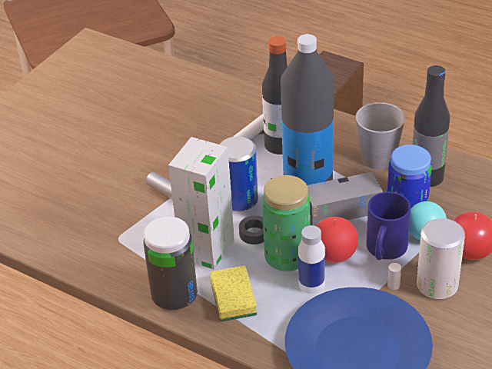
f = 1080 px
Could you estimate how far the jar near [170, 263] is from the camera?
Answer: 1.64 m
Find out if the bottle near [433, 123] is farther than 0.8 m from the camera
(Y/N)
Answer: Y
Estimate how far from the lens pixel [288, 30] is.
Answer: 3.98 m
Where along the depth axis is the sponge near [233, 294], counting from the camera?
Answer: 1.70 m
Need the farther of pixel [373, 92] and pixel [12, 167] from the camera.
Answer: pixel [373, 92]
